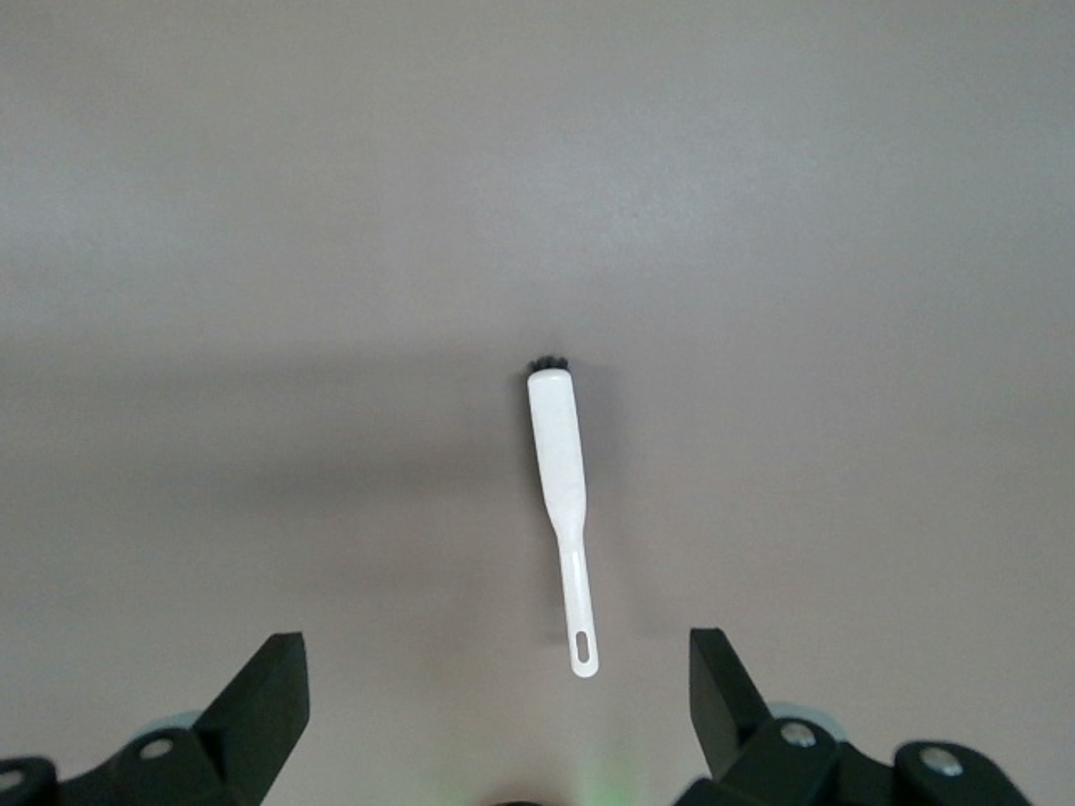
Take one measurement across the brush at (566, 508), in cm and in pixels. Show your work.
Physical size ~ 29.6 cm
Opposite edges: (546, 356), (589, 676)
Size in the image = sqrt((589 - 546)**2 + (676 - 356)**2) = 323 px
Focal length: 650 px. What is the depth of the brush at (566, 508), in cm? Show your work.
Distance = focal length * physical size / size in the image = 650 * 29.6 / 323 = 59.6 cm
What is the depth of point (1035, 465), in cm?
62.3
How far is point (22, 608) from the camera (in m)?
0.658
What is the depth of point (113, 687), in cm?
67.7
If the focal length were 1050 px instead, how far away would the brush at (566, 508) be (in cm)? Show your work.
Distance = focal length * physical size / size in the image = 1050 * 29.6 / 323 = 96.2 cm
